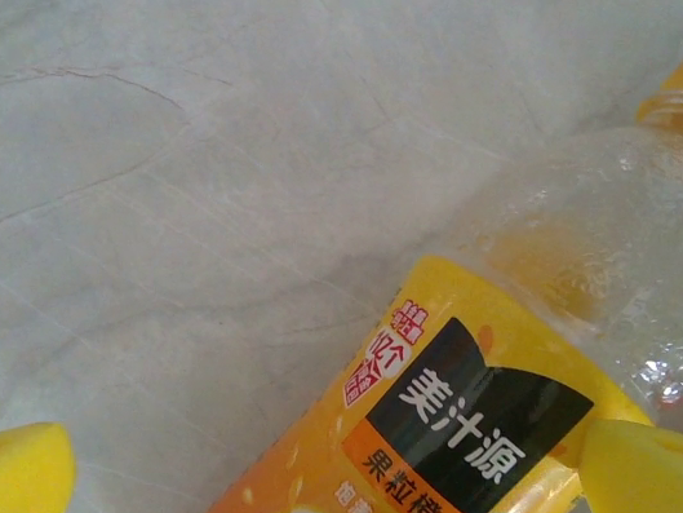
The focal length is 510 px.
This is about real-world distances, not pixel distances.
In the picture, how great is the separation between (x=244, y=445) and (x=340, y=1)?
142mm

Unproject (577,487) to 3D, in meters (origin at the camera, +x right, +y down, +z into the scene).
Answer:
(0.046, 0.045, 0.100)

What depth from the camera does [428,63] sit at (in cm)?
15.9

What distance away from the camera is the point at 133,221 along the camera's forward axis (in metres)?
0.16

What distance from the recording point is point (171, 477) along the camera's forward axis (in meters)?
0.15

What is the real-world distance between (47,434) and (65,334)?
82 millimetres

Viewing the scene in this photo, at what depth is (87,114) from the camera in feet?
0.52

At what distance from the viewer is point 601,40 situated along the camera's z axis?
0.16 metres

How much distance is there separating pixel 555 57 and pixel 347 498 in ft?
0.46

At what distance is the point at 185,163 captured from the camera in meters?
0.16

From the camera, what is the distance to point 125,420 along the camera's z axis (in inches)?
6.06

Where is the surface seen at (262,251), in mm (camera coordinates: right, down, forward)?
(-24, -2, 156)

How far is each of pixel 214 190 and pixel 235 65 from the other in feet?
0.13

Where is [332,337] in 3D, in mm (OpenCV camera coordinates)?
(-3, 25, 155)

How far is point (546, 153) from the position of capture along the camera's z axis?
6.19 inches

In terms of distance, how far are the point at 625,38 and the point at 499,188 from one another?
0.06 metres

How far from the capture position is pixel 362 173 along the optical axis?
15.7cm

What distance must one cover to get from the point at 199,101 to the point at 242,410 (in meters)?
0.10
